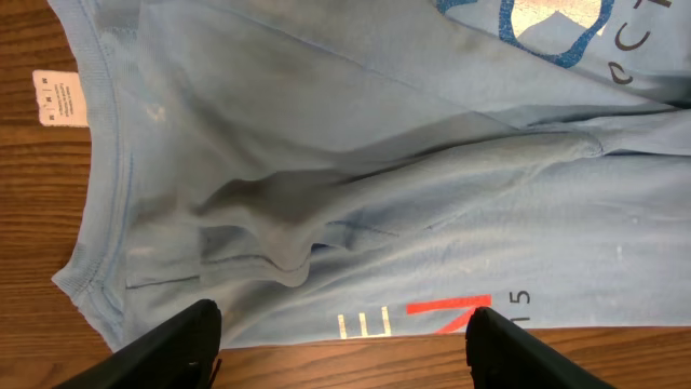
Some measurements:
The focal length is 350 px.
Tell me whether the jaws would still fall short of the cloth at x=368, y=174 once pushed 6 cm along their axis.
Yes.
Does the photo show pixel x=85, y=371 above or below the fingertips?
Below.
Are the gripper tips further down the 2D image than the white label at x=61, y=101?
Yes.
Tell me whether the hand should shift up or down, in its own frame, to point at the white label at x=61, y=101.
Up.
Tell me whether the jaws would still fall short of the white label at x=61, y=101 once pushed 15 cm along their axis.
No.
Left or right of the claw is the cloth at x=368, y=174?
Right.
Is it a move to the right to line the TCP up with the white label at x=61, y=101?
No.
